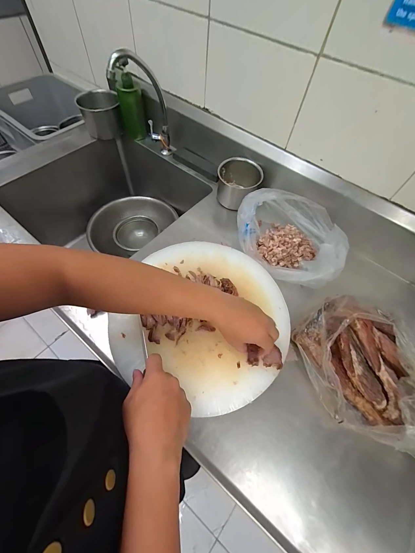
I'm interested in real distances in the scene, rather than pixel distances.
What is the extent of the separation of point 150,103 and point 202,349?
89.5 centimetres

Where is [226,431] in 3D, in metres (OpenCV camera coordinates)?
(0.035, 0.295, 0.439)

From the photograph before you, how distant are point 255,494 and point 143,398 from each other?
0.974 ft

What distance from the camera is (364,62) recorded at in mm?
463

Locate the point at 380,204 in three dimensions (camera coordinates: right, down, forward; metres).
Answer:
(0.454, -0.188, 0.609)

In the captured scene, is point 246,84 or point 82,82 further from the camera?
point 82,82

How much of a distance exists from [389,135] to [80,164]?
3.105ft

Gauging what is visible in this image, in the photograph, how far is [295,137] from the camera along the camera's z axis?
2.104 ft

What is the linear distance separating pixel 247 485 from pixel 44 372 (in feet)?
1.246

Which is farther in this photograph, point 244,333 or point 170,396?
point 244,333

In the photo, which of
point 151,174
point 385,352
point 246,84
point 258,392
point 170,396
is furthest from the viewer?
point 151,174

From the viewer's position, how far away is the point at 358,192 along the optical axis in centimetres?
61.8

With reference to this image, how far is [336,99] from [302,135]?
10.6 centimetres

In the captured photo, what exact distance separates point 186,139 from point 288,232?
0.505 metres

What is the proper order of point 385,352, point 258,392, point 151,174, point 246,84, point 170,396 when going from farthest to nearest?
point 151,174
point 246,84
point 385,352
point 258,392
point 170,396

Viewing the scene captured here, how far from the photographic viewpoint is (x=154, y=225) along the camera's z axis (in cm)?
106.5

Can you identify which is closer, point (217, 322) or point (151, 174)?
point (217, 322)

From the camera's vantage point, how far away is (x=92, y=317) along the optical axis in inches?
21.41

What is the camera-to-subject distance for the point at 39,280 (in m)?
0.248

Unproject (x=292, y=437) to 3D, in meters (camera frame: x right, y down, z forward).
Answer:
(0.162, 0.309, 0.443)

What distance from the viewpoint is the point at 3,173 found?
76.9 centimetres

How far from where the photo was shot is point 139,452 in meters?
0.243

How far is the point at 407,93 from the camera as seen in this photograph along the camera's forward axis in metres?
0.447
